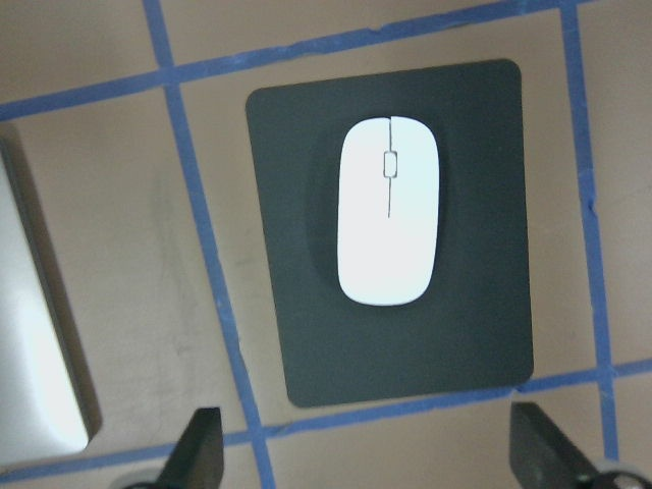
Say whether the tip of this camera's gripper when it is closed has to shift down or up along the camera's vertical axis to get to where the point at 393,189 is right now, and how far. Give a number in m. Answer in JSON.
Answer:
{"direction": "up", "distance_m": 0.094}

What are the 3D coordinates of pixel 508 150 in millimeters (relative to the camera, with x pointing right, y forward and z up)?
(122, 325, 63)

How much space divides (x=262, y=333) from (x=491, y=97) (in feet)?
0.767

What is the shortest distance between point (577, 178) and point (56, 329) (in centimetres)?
39.1

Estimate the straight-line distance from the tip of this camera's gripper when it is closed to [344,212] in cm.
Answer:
17.2

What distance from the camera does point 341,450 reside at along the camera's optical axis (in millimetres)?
374

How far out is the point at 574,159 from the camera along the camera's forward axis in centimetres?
32.8

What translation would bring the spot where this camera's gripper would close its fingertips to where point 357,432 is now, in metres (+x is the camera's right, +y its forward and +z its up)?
(0.009, 0.210, -0.090)

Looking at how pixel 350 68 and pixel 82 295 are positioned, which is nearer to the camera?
pixel 350 68

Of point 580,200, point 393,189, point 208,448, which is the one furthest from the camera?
point 580,200

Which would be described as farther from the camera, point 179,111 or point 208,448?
point 179,111

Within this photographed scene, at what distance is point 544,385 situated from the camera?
1.180 ft

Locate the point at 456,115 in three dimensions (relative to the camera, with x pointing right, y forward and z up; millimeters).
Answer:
(84, 319, 85)

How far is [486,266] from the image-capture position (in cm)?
34.1

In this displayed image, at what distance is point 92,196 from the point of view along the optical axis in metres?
0.330

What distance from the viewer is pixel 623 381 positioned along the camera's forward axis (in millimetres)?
360

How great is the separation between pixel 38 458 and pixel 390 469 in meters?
0.281

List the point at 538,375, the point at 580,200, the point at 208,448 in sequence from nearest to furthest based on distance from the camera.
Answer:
the point at 208,448 → the point at 580,200 → the point at 538,375

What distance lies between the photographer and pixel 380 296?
1.069ft

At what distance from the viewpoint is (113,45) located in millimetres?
311

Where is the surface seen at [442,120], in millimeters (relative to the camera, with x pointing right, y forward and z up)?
(75, 319, 82)

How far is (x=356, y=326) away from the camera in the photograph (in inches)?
13.83

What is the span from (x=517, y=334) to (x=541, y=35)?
21.0cm

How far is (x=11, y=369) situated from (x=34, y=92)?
0.205 meters

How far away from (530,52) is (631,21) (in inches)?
2.72

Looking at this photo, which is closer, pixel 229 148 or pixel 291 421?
pixel 229 148

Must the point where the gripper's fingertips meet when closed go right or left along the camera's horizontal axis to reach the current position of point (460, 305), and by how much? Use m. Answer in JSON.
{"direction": "right", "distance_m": 0.084}
